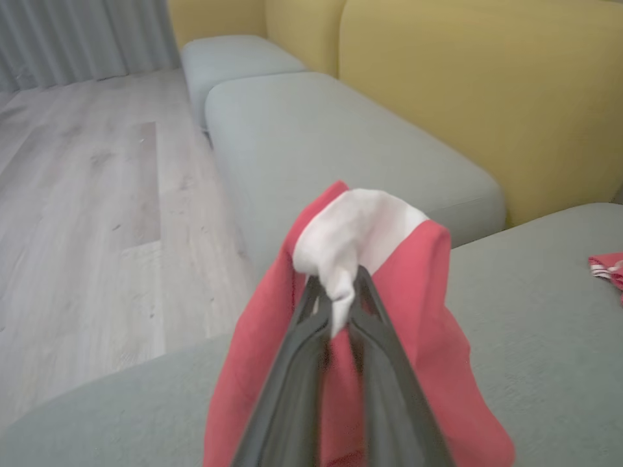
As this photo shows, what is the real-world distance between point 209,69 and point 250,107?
66.4 centimetres

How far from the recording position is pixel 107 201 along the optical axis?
1.349 m

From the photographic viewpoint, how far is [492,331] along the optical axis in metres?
0.355

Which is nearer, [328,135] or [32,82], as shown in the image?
[328,135]

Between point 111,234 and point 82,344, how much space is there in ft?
1.504

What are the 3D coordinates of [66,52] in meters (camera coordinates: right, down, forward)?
(-2.033, -1.504, 2.768)

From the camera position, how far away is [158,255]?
1081mm

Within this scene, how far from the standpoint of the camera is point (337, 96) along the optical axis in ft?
3.672

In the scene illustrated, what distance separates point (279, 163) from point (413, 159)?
1.043 ft

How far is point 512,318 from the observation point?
1.206 ft

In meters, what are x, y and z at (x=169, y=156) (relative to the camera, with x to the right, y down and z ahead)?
(-0.704, -0.381, 1.651)

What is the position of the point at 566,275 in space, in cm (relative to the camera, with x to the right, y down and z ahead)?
(36.5, 6.0, 41.6)

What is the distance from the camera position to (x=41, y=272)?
105.0cm

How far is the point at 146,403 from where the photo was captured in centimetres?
33.8

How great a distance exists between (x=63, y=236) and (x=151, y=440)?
1.160m

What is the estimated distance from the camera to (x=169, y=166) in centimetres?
156.2

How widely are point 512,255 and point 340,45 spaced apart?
1270 mm

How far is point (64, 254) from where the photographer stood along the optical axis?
110.8cm

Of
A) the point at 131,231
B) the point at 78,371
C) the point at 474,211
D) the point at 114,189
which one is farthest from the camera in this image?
the point at 114,189

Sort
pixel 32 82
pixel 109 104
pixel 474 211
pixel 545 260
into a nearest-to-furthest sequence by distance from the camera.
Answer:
1. pixel 545 260
2. pixel 474 211
3. pixel 109 104
4. pixel 32 82

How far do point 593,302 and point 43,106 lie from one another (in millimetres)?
3224

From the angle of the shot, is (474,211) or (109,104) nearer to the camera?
(474,211)

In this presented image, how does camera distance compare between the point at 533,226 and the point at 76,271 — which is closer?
the point at 533,226
